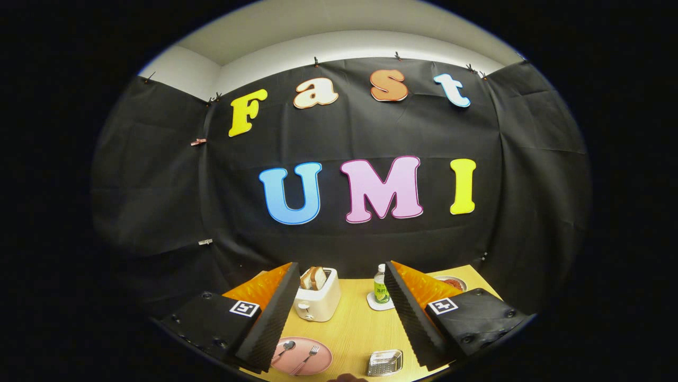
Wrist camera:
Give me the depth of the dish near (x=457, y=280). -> 536 mm, roughly.
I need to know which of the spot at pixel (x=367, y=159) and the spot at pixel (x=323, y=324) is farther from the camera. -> That's the spot at pixel (x=367, y=159).
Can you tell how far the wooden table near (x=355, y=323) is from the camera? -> Around 450 mm.
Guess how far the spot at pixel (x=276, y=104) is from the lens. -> Approximately 780 mm.
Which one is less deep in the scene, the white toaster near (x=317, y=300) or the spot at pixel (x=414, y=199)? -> It looks like the white toaster near (x=317, y=300) is nearer.
